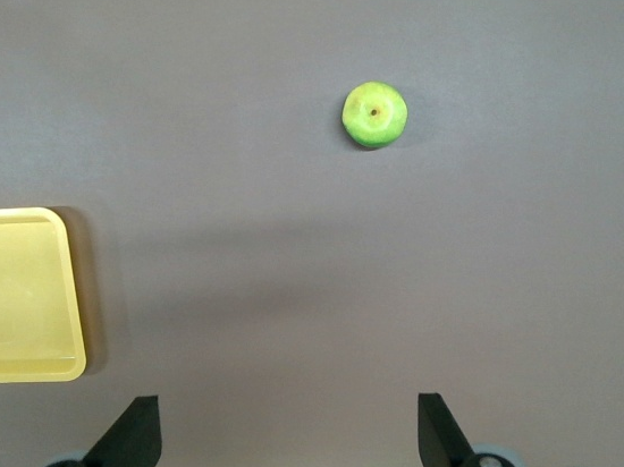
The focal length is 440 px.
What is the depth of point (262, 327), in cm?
65.4
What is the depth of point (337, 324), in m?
0.647
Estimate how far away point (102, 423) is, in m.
0.700
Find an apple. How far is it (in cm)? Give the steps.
Position in the image: (374, 116)
Edges: (359, 85), (389, 143)
Size in pixels = √((389 − 359)² + (143 − 85)²) = 65 px
True size ≈ 7.9 cm
Distance = focal length × true size ÷ size in pixels = 440 × 7.9 ÷ 65 = 53.5 cm
